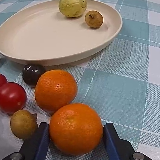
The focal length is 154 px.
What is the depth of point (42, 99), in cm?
12.4
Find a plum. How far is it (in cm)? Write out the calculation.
Pixel: (33, 75)
Edge pixels: (25, 82), (38, 64)
Size in the image = sqrt((38 - 25)**2 + (82 - 64)**2) = 22 px
Physical size ~ 2.4 cm
Depth = focal length * physical size / size in the image = 154 * 2.4 / 22 = 16.8 cm
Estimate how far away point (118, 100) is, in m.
0.15
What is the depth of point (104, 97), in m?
0.15
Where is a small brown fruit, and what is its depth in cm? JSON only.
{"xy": [24, 124], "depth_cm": 11.7}
